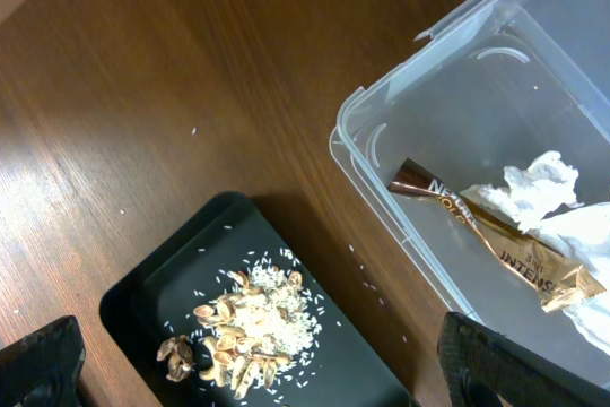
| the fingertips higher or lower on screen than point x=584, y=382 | higher |
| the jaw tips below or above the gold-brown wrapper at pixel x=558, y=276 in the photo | below |
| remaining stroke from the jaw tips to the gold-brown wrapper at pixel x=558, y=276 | 15.2 centimeters |
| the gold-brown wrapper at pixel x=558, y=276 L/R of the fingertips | right |
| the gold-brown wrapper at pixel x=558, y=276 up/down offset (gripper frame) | 9.7 centimeters down |
